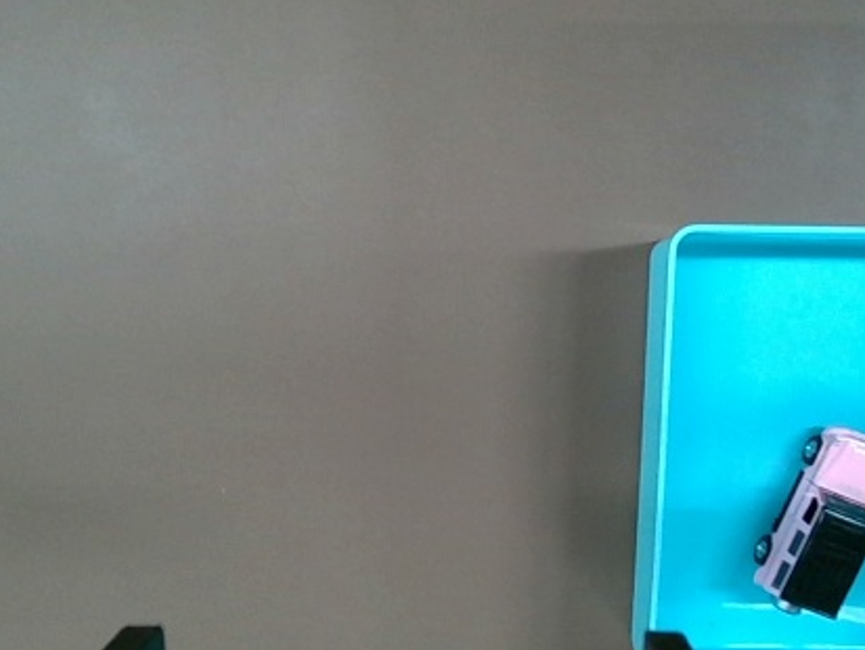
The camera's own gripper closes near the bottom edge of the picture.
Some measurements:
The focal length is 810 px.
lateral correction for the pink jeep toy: right
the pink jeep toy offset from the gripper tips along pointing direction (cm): 32.7
